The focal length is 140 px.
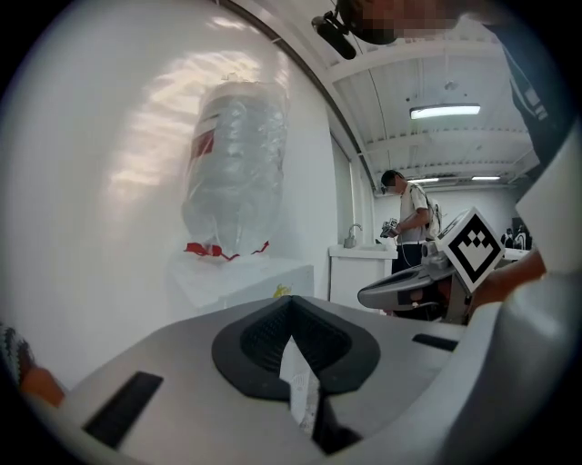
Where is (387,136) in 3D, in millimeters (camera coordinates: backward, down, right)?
(-2197, -1981, 2065)

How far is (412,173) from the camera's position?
3248mm

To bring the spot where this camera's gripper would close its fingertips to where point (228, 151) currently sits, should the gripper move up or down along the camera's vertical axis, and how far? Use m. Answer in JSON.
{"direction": "up", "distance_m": 0.202}

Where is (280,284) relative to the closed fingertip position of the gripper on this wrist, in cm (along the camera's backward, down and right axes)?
(-12.6, 4.5, -2.5)

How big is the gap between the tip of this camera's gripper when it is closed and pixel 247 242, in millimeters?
207

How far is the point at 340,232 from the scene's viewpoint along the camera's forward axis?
6.200 ft

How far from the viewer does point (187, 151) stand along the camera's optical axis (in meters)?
0.35

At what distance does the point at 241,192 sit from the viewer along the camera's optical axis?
24.0 cm

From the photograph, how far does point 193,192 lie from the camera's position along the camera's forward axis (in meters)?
0.22

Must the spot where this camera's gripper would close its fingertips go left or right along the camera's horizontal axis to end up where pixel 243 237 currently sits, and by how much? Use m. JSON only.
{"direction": "left", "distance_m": 0.103}

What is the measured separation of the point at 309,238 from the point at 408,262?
1058 millimetres

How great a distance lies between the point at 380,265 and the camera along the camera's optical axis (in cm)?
87.3

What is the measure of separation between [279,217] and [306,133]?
0.78 m

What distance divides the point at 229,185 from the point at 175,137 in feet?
1.13

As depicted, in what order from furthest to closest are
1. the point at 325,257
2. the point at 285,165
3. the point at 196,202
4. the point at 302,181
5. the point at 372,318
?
the point at 325,257, the point at 302,181, the point at 285,165, the point at 196,202, the point at 372,318

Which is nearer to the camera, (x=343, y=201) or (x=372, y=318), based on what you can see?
(x=372, y=318)

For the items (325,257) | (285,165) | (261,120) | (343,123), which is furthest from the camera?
(343,123)

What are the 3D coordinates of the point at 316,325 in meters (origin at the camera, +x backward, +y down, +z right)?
(-0.073, 0.059, 0.016)

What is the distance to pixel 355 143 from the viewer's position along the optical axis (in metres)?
2.43

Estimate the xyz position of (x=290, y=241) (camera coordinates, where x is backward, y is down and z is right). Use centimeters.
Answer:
(-72.7, 5.8, 0.3)

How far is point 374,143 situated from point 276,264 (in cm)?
350.5

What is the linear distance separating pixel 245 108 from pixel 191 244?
31.8cm

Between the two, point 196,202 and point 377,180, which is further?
point 377,180

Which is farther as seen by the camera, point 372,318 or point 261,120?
point 261,120

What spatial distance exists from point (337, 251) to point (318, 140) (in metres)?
0.99

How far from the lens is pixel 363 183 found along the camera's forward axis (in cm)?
330.8

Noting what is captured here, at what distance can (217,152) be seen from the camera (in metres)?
0.22
